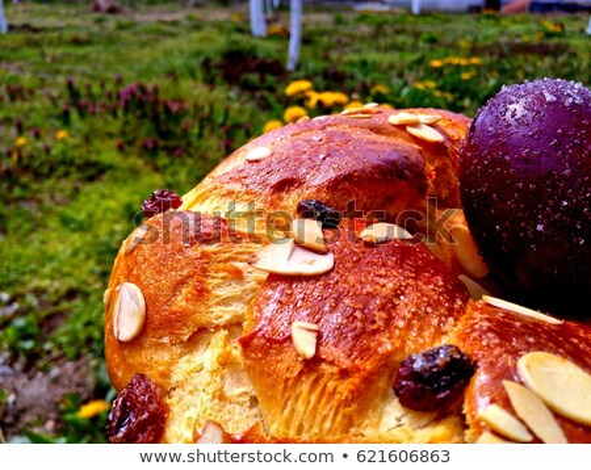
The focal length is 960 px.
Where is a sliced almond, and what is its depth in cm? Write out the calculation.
Position in the image: (292, 260)
Endpoints: (250, 257), (334, 263)
Size in pixels = √((334 - 250)² + (263 - 257)²) = 84 px
Real size ≈ 1.9 cm
Distance from the camera = focal length · real size / size in pixels = 960 · 1.9 / 84 = 21.7 cm
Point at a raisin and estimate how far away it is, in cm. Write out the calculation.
Position in the image: (434, 378)
Endpoints: (397, 395), (470, 360)
Size in pixels = √((470 - 397)² + (395 - 360)²) = 81 px
Real size ≈ 1.7 cm
Distance from the camera = focal length · real size / size in pixels = 960 · 1.7 / 81 = 20.1 cm
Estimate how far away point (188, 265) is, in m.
0.227
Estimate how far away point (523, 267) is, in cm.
21.4
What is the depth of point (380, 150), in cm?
24.5
